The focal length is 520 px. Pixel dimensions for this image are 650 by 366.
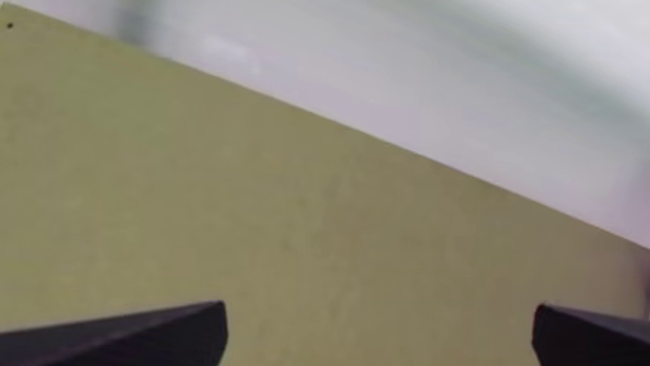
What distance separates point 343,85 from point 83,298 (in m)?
0.40

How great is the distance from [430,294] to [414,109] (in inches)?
10.05

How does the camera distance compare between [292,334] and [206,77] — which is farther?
[206,77]

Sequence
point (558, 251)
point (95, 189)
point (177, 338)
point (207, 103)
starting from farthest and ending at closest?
point (558, 251) → point (207, 103) → point (95, 189) → point (177, 338)

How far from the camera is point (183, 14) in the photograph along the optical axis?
1.857 feet

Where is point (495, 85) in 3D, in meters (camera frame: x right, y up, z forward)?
(0.205, 0.120, 0.603)

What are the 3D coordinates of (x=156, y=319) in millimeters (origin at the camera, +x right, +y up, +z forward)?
(-28, -22, 81)

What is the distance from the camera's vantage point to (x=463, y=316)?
0.52 m

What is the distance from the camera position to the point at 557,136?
66.5 cm

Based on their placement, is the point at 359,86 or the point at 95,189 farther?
the point at 359,86

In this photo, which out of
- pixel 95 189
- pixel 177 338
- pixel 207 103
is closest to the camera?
pixel 177 338

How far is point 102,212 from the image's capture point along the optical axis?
1.363 ft

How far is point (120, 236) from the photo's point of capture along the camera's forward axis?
16.28 inches

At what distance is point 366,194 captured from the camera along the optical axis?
53.2 cm

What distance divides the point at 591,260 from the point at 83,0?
0.73 m

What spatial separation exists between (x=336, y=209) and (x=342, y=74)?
0.20 meters

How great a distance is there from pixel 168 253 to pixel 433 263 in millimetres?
267

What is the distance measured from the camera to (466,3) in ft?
1.67

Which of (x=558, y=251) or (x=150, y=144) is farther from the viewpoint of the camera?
(x=558, y=251)

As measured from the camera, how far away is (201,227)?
1.469ft

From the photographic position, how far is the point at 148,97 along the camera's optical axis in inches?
18.81

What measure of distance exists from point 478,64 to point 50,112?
462 millimetres

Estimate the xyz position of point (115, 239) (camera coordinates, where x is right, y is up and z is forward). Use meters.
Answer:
(-0.176, -0.047, 0.411)
